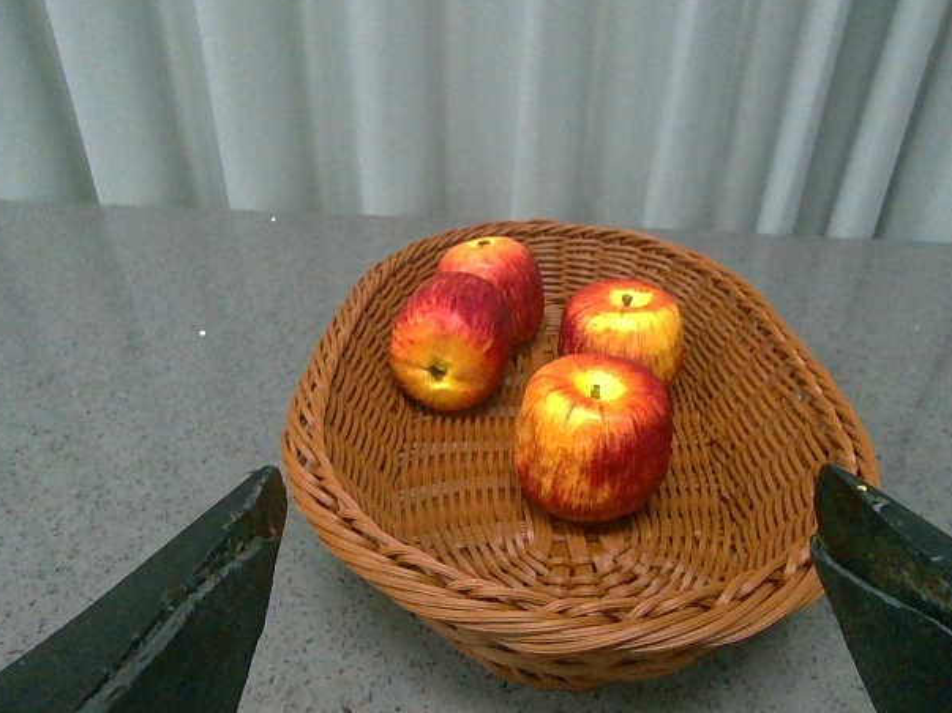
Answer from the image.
**Question:** If the end effector travels 200 millimeters straight along where it's pointed, does it stop short of the red apple at (x=499, y=259)?
A: No
B: Yes
**Answer:** B

**Question:** How far to go forward till I'm level with the brown woven wicker basket at (x=408, y=491)?
A: 15 millimeters
B: 144 millimeters
C: 68 millimeters
D: 32 millimeters
**Answer:** B

**Question:** how to center the jaws on the brown woven wicker basket at (x=408, y=491)? left or right, up or down, how much
A: 44 millimeters right; 138 millimeters down
B: 44 millimeters left; 138 millimeters up
C: 44 millimeters left; 138 millimeters down
D: 44 millimeters right; 138 millimeters up
**Answer:** C

